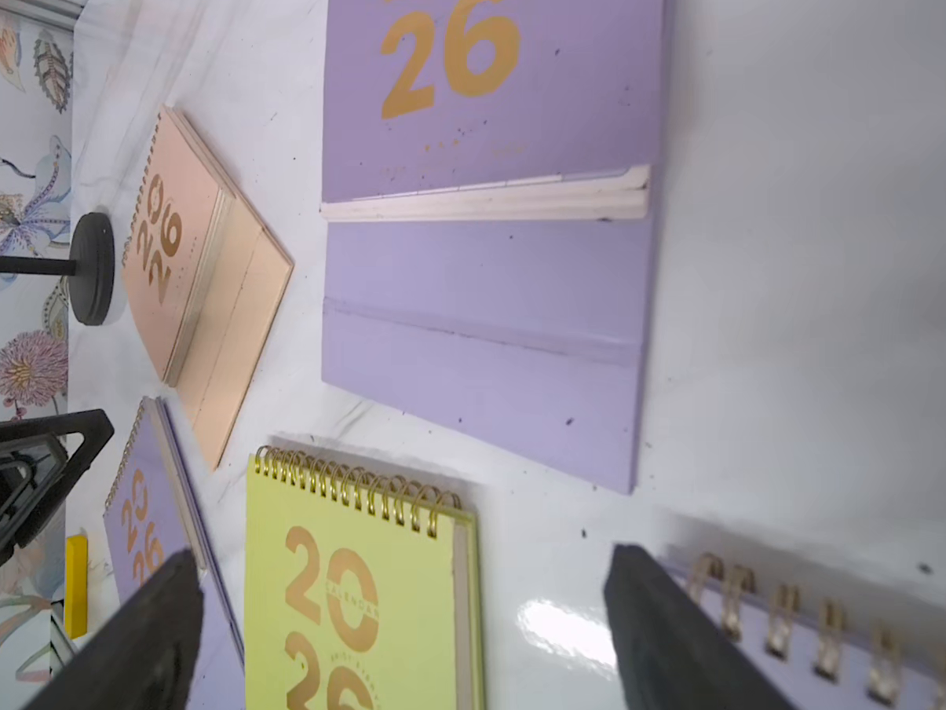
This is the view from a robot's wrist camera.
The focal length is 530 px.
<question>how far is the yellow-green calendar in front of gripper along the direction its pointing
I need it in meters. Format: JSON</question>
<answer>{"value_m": 0.083}</answer>
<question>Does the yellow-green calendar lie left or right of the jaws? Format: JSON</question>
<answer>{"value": "left"}</answer>
